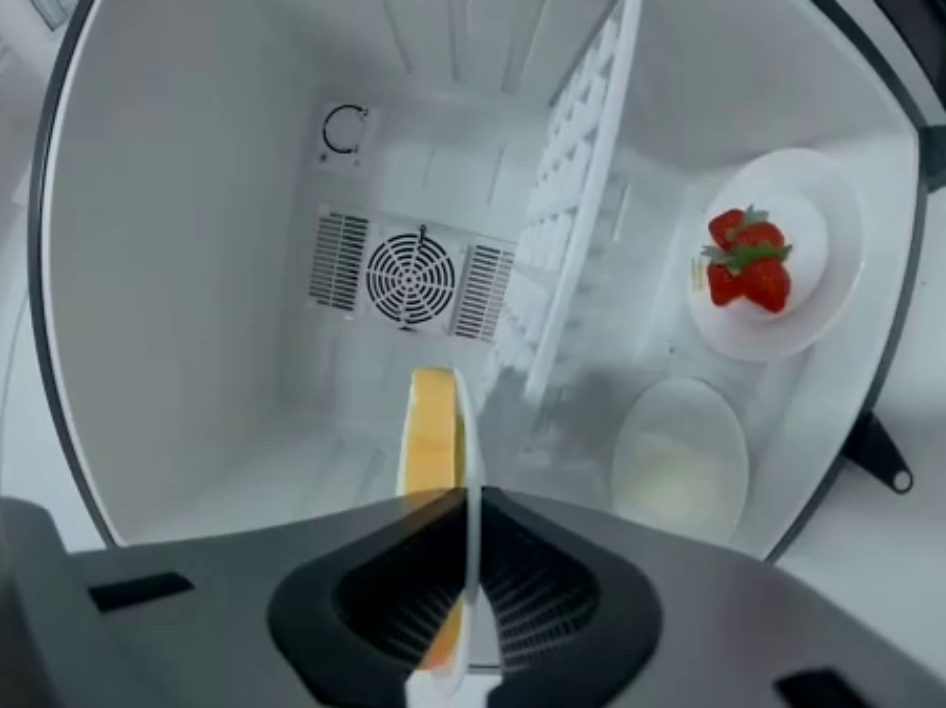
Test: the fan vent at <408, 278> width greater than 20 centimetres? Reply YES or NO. NO
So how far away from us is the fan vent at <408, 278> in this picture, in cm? 28.1 centimetres
